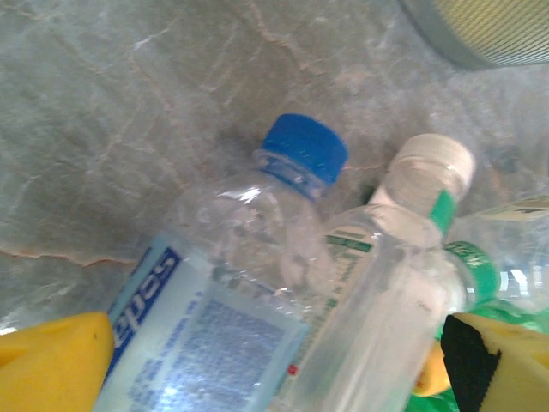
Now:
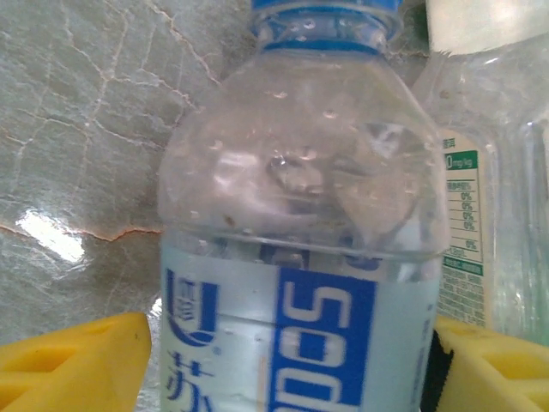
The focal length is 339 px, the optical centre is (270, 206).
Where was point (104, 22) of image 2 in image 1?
[122, 101]
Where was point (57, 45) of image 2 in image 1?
[81, 109]
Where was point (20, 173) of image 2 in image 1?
[20, 201]
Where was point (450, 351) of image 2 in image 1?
on the gripper
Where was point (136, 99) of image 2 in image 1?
[132, 160]
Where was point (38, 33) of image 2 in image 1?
[68, 98]
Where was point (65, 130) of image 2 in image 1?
[70, 173]
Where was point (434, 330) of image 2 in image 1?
on the gripper
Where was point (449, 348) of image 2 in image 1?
on the gripper
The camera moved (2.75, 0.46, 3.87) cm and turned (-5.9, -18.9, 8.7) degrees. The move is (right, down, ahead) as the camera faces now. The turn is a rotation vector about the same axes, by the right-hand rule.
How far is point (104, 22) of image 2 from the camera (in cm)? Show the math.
Match in image 1: (122, 101)
Lens distortion: small
With the camera's turn undone = (122, 101) rotated by (5.9, 18.9, -8.7) degrees = (224, 87)
Shift in x = 224 − 104 = 120 px
Pixels from centre = 224 − 270 = -46 px
Depth = (focal length × move right − pixels from centre × move ahead) ÷ shift = (339 × 2.75 − (-46) × 3.87) ÷ 120 = (932.25 − (-178.02)) ÷ 120 = 1110.27 ÷ 120 = 9.3 cm
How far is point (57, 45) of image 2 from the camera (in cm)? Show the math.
Match in image 1: (81, 109)
Lens distortion: small
With the camera's turn undone = (81, 109) rotated by (5.9, 18.9, -8.7) degrees = (192, 104)
Shift in x = 192 − 57 = 135 px
Pixels from centre = 192 − 270 = -78 px
Depth = (focal length × move right − pixels from centre × move ahead) ÷ shift = (339 × 2.75 − (-78) × 3.87) ÷ 135 = (932.25 − (-301.86)) ÷ 135 = 1234.11 ÷ 135 = 9.1 cm
